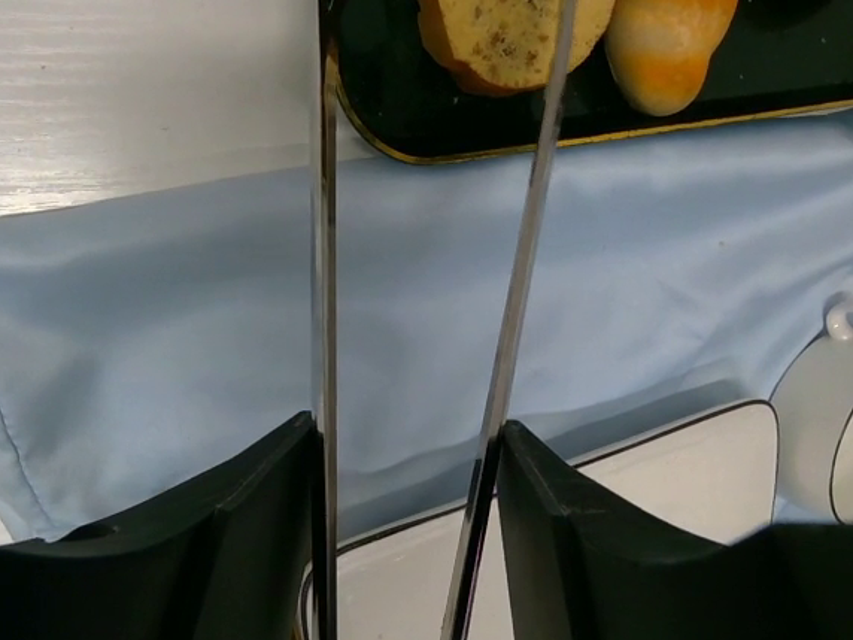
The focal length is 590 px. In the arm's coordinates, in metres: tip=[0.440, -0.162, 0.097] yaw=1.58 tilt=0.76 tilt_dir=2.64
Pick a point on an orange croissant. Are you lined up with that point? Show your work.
Orange croissant: pixel (662, 44)
Where the gripper would land if it went straight down: (327, 364)
Offset right in the picture ≈ 0.119 m
Offset up in the picture ≈ 0.114 m
Picture right, in the arm's axes = (cos(yaw), sin(yaw)) = (cos(1.58), sin(1.58)) = (-0.009, 1.000)
Picture up, in the arm's axes = (-sin(yaw), cos(yaw)) = (-1.000, -0.009)
Move = offset right × picture right + offset up × picture up = 0.119 × (-0.009, 1.000) + 0.114 × (-1.000, -0.009) = (-0.115, 0.118) m
Target = tip + move = (0.440, -0.162) + (-0.115, 0.118) = (0.325, -0.044) m
Distance to move = √((-0.115)² + 0.118²) = 0.165 m
Lined up (within 0.02 m)? 0.165 ≥ 0.02, so no
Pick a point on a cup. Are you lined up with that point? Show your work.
Cup: pixel (838, 402)
Where the gripper would land if it went straight down: (327, 364)
Offset right in the picture ≈ 0.245 m
Offset up in the picture ≈ -0.034 m
Picture right, in the arm's axes = (cos(yaw), sin(yaw)) = (cos(1.58), sin(1.58)) = (-0.009, 1.000)
Picture up, in the arm's axes = (-sin(yaw), cos(yaw)) = (-1.000, -0.009)
Move = offset right × picture right + offset up × picture up = 0.245 × (-0.009, 1.000) + (-0.034) × (-1.000, -0.009) = (0.032, 0.245) m
Target = tip + move = (0.440, -0.162) + (0.032, 0.245) = (0.472, 0.083) m
Distance to move = √(0.032² + 0.245²) = 0.247 m
Lined up (within 0.02 m)? 0.247 ≥ 0.02, so no
